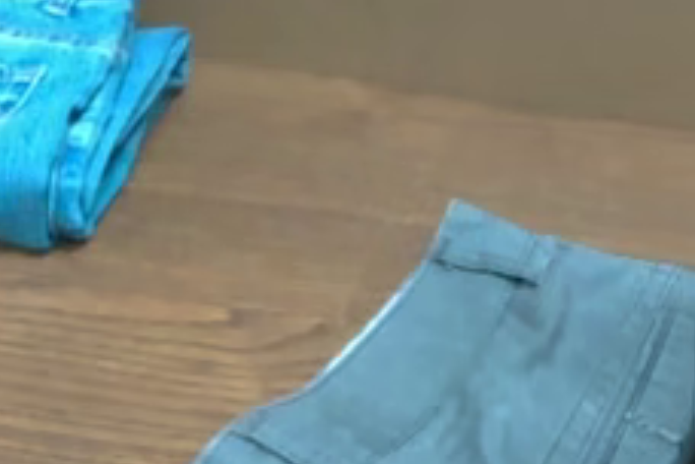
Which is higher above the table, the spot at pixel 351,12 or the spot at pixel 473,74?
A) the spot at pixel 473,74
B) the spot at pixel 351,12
B) the spot at pixel 351,12
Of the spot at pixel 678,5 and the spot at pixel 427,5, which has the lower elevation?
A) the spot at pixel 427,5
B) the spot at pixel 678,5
A) the spot at pixel 427,5
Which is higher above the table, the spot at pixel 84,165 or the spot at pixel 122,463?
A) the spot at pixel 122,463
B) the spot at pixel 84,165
B) the spot at pixel 84,165
